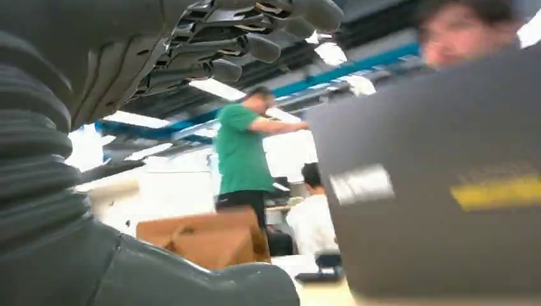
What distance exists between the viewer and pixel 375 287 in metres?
0.314

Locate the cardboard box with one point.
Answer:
(203,237)

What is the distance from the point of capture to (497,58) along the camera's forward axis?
0.253 metres
